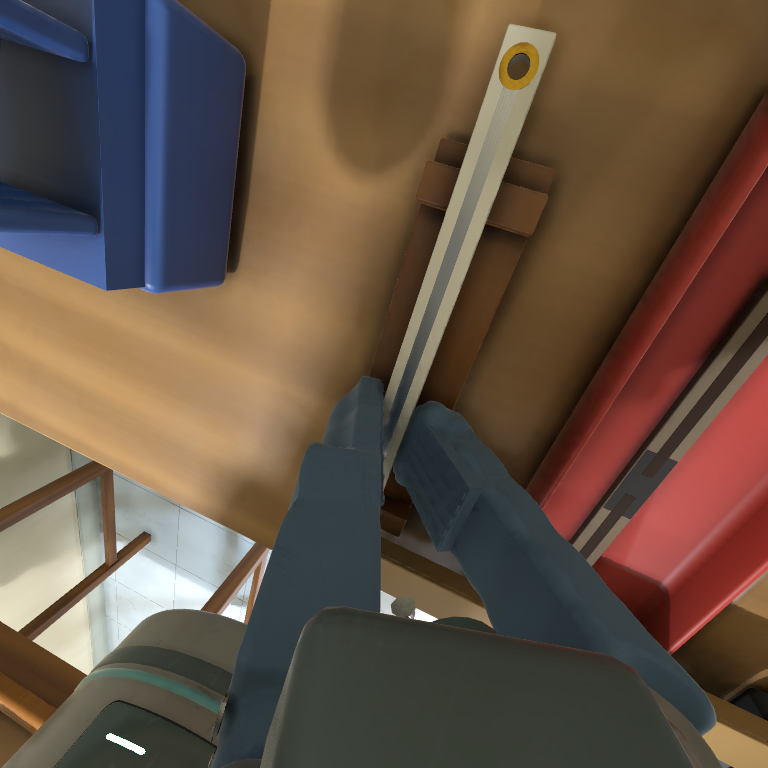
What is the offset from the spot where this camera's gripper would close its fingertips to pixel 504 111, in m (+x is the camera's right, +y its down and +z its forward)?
(0.036, -0.085, -0.058)

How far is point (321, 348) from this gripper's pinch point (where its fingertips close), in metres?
0.041

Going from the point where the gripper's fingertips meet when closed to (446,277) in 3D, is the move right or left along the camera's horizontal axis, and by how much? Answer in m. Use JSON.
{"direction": "right", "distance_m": 0.024}

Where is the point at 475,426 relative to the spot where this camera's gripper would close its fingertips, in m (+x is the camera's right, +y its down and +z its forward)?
(0.044, 0.006, 0.005)

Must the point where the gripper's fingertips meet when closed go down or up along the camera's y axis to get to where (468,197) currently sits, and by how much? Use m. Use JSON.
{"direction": "up", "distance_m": 0.067}

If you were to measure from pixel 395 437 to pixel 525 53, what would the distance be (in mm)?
118

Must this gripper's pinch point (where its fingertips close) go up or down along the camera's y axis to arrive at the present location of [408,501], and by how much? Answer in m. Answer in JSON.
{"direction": "down", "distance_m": 0.045}

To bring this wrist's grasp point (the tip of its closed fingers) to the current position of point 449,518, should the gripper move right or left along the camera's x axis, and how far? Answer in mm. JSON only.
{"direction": "right", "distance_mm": 24}

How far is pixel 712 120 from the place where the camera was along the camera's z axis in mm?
102

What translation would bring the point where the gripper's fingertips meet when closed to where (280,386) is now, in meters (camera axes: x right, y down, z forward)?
(-0.049, -0.011, 0.027)

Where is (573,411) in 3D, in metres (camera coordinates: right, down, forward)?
(0.074, 0.011, 0.136)

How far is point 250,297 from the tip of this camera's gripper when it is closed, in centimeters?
8.1

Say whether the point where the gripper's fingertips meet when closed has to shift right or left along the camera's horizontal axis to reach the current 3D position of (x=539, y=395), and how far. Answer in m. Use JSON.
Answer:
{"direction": "right", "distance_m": 0.067}

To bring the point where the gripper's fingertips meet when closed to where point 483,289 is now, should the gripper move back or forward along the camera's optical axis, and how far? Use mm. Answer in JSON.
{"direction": "back", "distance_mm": 20}

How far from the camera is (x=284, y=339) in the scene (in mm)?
167

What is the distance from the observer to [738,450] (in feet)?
0.415

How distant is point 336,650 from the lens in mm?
26

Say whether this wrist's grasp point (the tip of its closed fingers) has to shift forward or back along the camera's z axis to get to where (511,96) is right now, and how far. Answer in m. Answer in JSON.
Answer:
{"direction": "back", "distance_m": 0.059}
